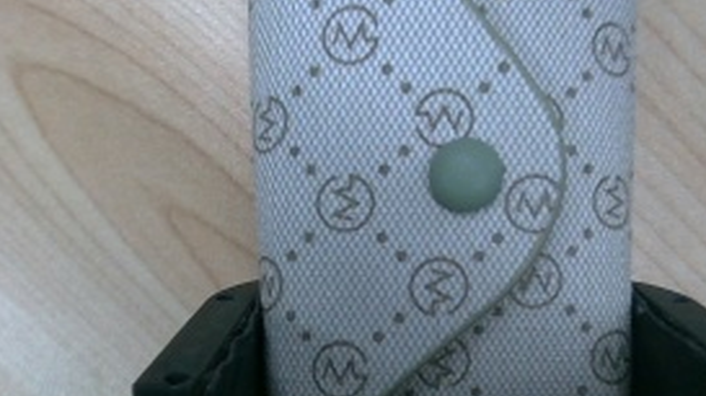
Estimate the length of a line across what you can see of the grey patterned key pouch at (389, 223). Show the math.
True size ≈ 5.0 cm
Opposite edges: (259, 223), (627, 223)
Size in the image = 627 - 259 = 368 px
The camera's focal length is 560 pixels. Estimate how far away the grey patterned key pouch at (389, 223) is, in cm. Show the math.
Distance = focal length · true size / size in the image = 560 · 5.0 / 368 = 7.6 cm
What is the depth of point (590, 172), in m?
0.075
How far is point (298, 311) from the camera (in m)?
0.077
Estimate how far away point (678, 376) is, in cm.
7.5
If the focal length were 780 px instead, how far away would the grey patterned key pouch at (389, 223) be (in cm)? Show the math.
Distance = focal length · true size / size in the image = 780 · 5.0 / 368 = 10.6 cm
